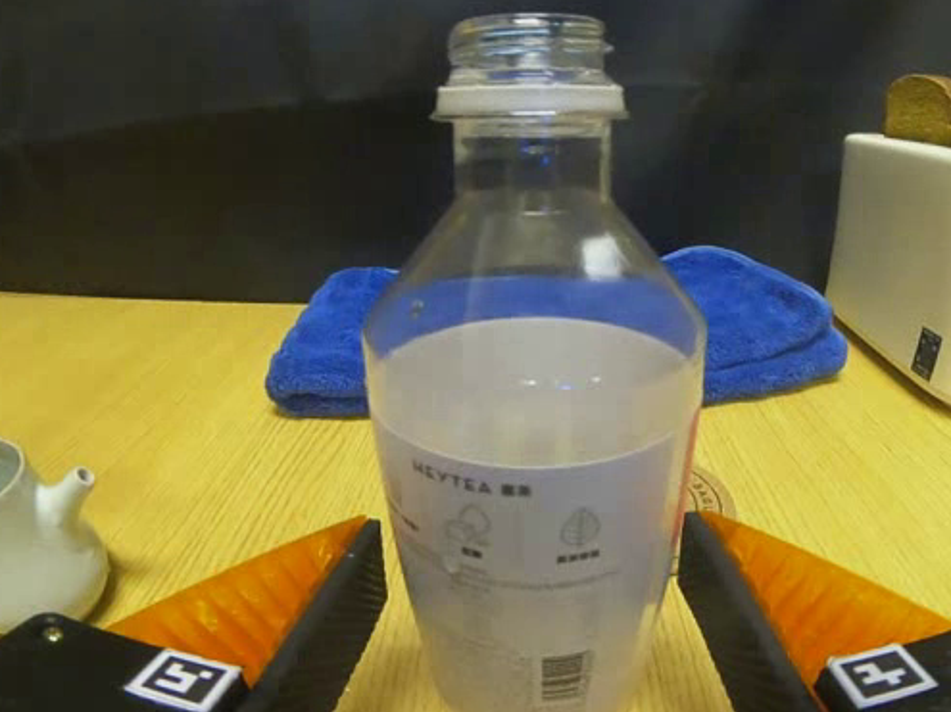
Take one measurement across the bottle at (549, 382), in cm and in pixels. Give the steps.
Actual size ≈ 5.3 cm
Edge pixels: (367, 382), (702, 382)
Size in the image = 702 - 367 = 335 px
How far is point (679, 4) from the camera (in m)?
0.421
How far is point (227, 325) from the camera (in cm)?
44.3
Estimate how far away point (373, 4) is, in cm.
40.5
